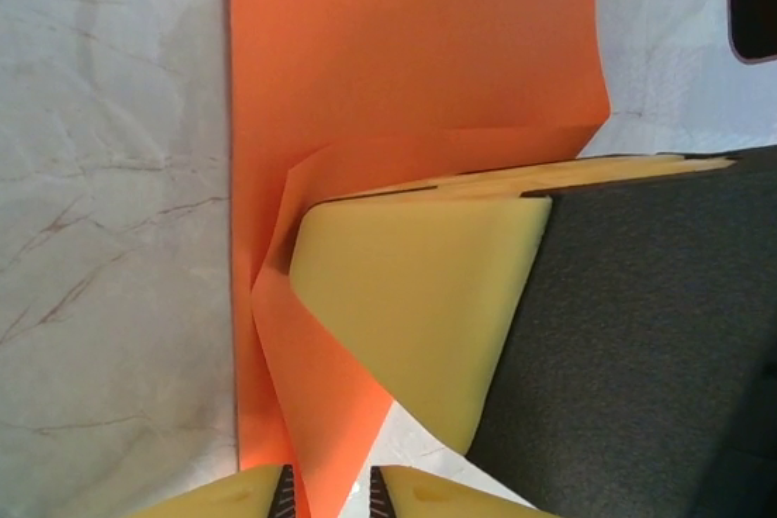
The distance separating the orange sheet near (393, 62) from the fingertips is 0.075 m.
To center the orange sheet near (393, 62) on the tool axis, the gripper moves 0.011 m to the right and 0.065 m up.
